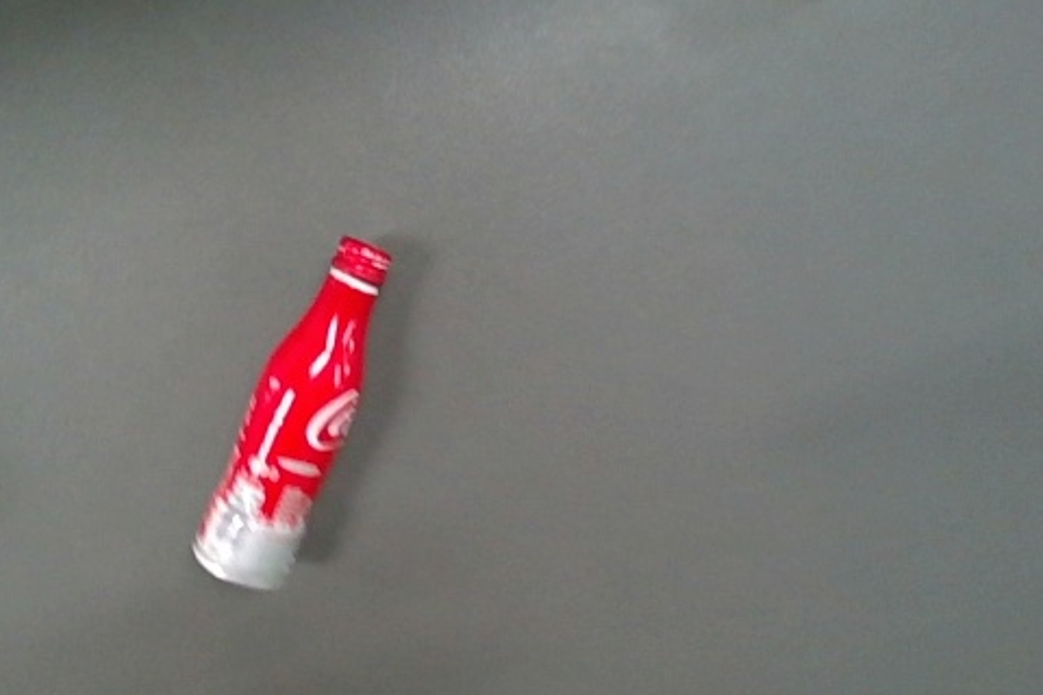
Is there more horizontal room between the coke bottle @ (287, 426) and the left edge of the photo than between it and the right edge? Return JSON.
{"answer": "no"}
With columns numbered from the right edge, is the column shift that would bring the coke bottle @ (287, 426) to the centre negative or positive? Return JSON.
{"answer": "negative"}
